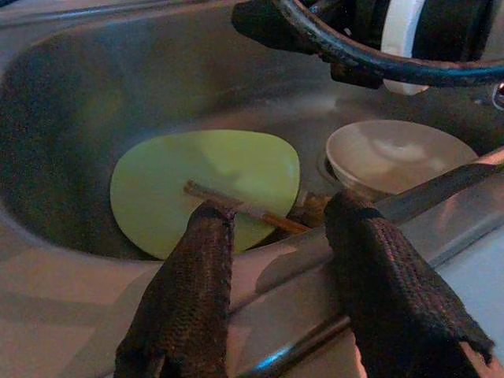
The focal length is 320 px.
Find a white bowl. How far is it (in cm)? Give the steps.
Pixel: (393, 153)
Edges: (330, 163), (470, 147)
Span in the image = √((470 - 330)² + (163 - 147)²) = 141 px
Real span ≈ 16.3 cm
Distance = focal length × real span / span in the image = 320 × 16.3 / 141 = 37.0 cm
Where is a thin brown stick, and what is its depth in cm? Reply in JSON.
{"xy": [243, 208], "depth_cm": 34.7}
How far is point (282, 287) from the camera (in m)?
0.093
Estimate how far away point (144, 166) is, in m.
0.380
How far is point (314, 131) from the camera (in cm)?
46.5
